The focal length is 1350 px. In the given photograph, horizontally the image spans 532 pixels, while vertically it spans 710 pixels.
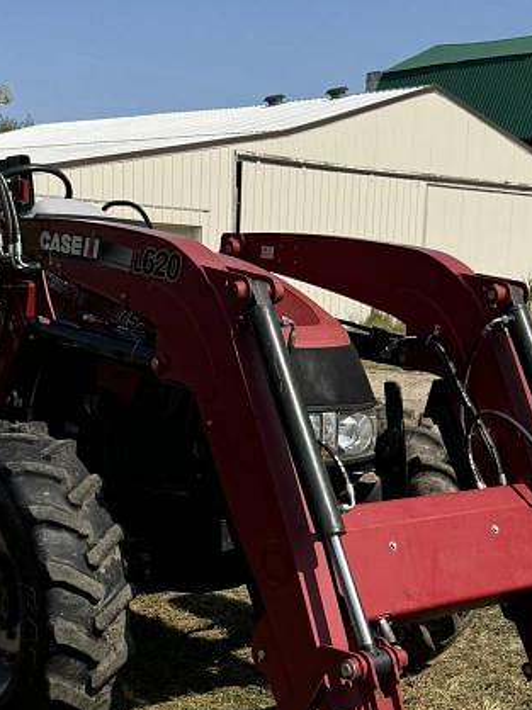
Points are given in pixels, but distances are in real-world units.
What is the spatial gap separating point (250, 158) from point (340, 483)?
2024 cm

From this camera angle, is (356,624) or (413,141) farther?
(413,141)

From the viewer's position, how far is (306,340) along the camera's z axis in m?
4.42

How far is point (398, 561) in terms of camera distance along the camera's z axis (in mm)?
3629

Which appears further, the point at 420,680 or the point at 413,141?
the point at 413,141

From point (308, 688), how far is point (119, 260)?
1.62 metres

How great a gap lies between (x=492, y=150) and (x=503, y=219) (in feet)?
5.43

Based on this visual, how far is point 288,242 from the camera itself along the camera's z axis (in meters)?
5.04

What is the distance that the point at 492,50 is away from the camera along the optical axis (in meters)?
40.7

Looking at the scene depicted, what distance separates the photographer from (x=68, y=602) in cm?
383

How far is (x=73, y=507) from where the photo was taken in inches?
158

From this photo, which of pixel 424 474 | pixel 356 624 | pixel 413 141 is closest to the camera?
pixel 356 624

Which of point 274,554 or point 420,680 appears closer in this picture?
point 274,554

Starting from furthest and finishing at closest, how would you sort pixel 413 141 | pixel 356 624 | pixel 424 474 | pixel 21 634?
pixel 413 141
pixel 424 474
pixel 21 634
pixel 356 624

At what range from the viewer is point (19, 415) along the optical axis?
504 cm

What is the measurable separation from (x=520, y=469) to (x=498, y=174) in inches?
1016

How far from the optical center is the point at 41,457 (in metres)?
4.14

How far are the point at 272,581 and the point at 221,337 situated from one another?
2.38 feet

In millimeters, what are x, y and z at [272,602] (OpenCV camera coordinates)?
(18, 657, 3551)

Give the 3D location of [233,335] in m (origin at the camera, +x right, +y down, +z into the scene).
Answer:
(-0.09, -0.05, 3.80)

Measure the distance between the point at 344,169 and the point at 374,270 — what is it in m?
21.2

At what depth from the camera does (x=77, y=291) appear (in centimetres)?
476

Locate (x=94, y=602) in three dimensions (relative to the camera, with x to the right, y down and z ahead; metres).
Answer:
(-0.50, 0.71, 3.87)
